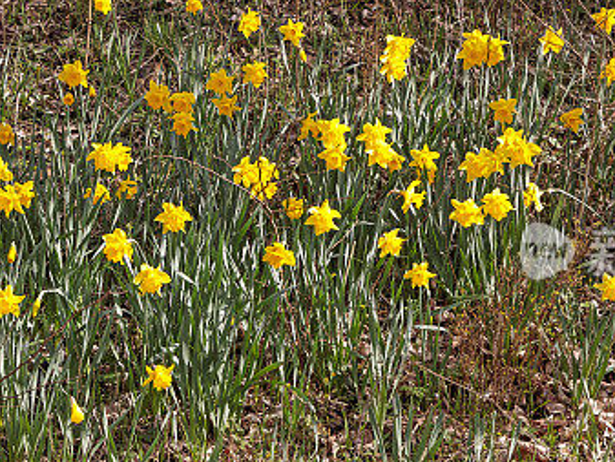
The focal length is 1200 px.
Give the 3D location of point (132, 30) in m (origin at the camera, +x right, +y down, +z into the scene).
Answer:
(-0.87, -0.99, 5.92)

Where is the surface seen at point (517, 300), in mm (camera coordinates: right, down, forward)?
(678, 226, 3990)

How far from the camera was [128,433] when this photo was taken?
352cm

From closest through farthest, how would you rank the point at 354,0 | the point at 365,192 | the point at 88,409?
the point at 88,409 < the point at 365,192 < the point at 354,0

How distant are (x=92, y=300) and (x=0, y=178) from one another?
1.58ft

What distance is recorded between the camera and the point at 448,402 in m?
3.77

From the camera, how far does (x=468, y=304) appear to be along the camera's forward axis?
409cm

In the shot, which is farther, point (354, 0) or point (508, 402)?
point (354, 0)

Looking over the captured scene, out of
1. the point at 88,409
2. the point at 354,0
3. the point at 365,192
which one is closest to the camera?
the point at 88,409

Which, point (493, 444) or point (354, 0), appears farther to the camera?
point (354, 0)

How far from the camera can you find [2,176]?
11.8ft

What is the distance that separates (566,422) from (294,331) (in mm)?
892

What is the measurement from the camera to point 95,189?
3.73 m

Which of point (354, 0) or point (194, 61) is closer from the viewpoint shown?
point (194, 61)

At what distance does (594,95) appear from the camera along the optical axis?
5.44 meters

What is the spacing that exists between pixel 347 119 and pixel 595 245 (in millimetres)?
1007

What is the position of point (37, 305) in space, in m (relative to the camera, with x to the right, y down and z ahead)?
(-0.78, 0.22, 3.40)

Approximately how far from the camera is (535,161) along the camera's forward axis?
4788 mm

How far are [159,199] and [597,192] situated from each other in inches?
71.7

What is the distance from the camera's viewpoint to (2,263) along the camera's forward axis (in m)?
3.68

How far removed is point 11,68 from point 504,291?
2.86m

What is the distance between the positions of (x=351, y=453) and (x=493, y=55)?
1.55 m

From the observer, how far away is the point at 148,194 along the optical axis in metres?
4.10
